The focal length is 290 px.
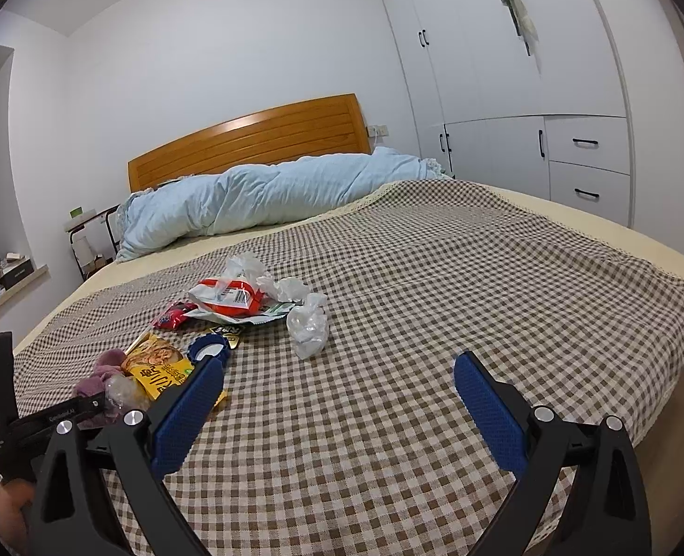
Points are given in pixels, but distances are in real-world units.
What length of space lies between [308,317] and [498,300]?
0.227 metres

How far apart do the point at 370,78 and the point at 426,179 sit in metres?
1.587

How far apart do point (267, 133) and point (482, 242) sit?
1.776 m

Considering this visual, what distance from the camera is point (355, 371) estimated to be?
26.9cm

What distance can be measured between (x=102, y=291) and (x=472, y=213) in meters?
1.153

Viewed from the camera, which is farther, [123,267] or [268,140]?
[268,140]

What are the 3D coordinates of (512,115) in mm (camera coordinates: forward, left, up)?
(1025, -812, 763)

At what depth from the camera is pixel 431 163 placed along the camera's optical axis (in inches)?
40.04

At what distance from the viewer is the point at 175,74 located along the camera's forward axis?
1471mm

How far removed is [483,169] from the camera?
1.428m

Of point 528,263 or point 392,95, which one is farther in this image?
point 392,95

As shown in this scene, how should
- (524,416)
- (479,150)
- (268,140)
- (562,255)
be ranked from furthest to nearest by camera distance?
(268,140) → (479,150) → (562,255) → (524,416)

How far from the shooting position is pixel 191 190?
1.032 m

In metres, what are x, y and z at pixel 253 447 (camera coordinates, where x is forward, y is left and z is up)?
(0.194, 0.070, -0.136)

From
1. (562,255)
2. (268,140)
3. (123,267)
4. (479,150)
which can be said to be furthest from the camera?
(268,140)

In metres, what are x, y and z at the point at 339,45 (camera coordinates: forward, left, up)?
(1.650, 0.011, 1.751)

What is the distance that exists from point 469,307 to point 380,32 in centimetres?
238.4

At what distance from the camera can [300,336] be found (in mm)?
302

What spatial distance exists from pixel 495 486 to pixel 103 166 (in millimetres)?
2638

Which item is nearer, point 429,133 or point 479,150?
point 479,150

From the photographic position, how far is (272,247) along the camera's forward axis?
69.6 cm

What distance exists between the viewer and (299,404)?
238mm

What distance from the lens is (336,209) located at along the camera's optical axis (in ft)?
2.882
